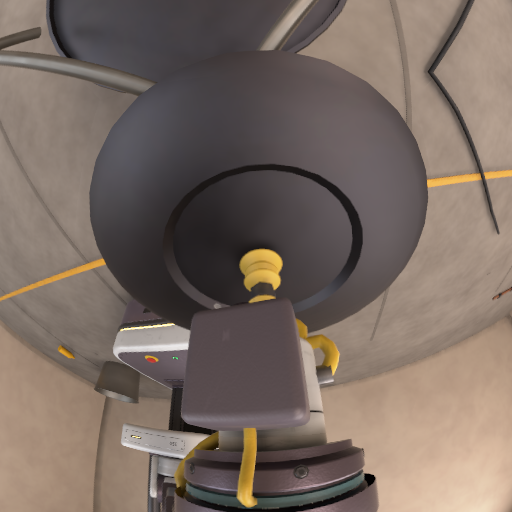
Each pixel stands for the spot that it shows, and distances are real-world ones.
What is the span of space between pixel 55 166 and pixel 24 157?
14.8 cm

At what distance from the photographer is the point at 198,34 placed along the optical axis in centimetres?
16.2

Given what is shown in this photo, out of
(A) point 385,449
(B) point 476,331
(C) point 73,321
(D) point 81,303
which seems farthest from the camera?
(B) point 476,331

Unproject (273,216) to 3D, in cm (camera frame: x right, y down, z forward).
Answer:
(0.9, -2.1, 11.9)

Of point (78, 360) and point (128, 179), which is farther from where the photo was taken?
point (78, 360)

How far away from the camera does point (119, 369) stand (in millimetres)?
1364

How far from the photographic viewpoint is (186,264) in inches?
5.53

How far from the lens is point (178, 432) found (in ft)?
1.721

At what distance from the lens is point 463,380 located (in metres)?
1.396

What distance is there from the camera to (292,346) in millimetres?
54

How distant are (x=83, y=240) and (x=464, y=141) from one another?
1.269 m

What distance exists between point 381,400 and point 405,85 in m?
2.316

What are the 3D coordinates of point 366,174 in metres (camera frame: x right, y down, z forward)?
(0.053, -0.039, 0.098)

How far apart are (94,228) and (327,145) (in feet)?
0.445

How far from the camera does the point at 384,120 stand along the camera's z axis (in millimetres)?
80

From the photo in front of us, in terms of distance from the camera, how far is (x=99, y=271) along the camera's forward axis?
0.740 metres

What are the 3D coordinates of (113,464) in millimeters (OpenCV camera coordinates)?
(-1694, 2478, 1558)

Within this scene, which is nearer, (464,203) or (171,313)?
(171,313)

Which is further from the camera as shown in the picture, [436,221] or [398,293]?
[398,293]

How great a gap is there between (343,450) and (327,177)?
10.7 cm

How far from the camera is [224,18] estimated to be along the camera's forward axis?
15.1 centimetres

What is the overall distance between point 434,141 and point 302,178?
649 millimetres

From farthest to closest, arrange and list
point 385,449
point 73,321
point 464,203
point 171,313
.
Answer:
point 385,449 > point 73,321 > point 464,203 > point 171,313
